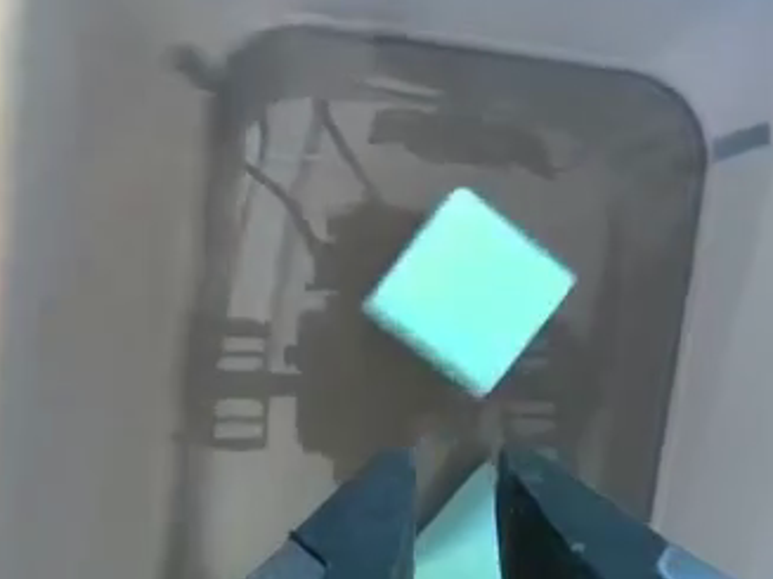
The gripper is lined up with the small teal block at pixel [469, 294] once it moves 0.007 metres to the right and 0.012 metres up.
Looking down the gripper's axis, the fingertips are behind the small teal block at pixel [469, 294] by 0.058 metres.
